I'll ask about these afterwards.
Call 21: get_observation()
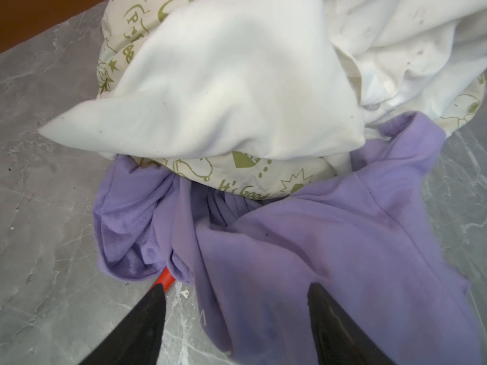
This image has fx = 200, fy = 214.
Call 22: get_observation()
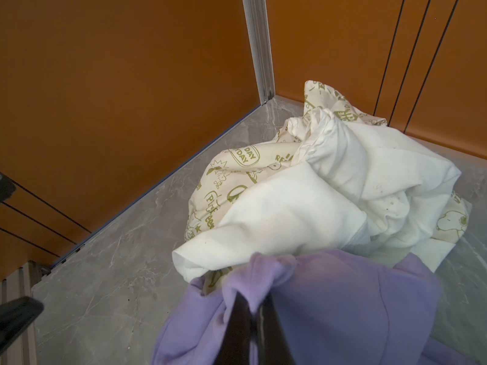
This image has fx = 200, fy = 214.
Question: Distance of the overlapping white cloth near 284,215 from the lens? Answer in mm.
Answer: approx. 182 millimetres

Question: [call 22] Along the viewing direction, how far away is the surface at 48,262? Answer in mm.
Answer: approx. 486 millimetres

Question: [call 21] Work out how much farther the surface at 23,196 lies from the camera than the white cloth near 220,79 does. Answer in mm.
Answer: approx. 102 millimetres

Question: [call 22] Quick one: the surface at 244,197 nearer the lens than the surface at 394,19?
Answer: yes

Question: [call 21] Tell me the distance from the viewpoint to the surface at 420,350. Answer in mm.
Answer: approx. 114 millimetres

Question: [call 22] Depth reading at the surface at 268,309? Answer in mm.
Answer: approx. 76 millimetres

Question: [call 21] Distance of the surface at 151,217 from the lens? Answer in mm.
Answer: approx. 190 millimetres

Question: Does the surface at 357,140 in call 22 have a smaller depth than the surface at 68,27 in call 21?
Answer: yes

